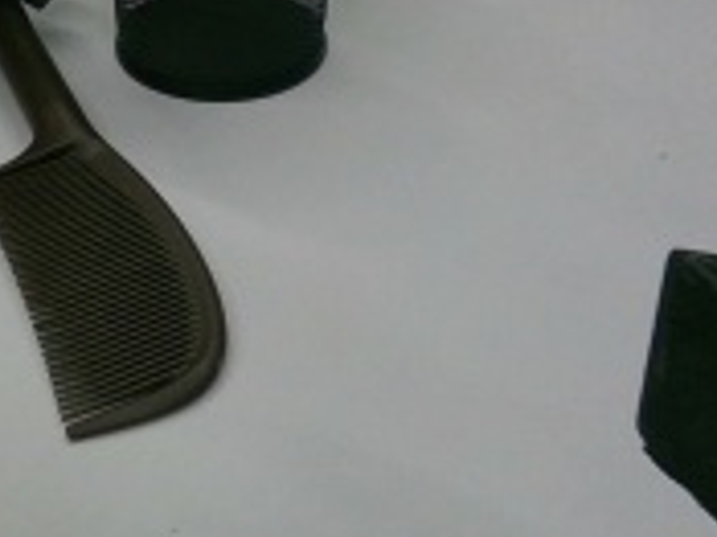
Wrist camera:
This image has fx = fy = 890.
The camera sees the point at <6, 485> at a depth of 0.196 m.
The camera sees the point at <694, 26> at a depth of 0.385 m.
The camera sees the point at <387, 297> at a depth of 0.255 m.
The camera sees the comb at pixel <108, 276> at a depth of 0.241 m.
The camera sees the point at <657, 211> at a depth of 0.296 m.
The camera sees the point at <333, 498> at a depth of 0.207 m.
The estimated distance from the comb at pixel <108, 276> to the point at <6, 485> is 0.067 m.
